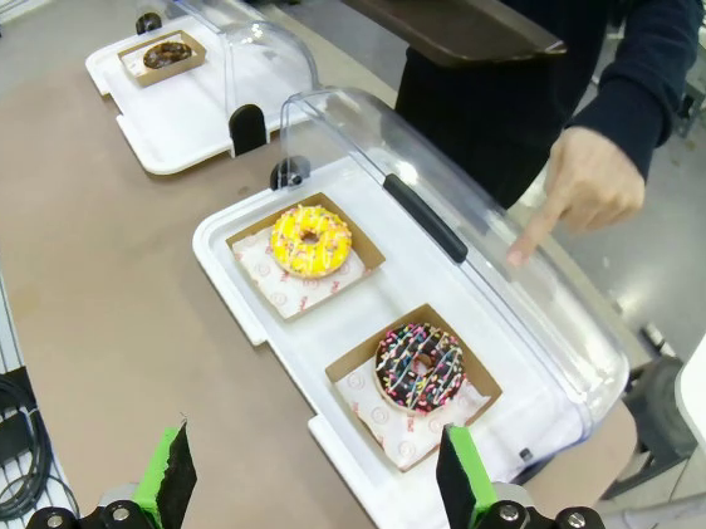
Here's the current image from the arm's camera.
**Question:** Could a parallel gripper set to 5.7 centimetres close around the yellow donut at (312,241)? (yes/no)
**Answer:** no

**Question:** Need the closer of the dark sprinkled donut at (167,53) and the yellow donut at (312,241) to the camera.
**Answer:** the yellow donut

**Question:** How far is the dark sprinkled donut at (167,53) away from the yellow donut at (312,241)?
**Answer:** 52.4 centimetres

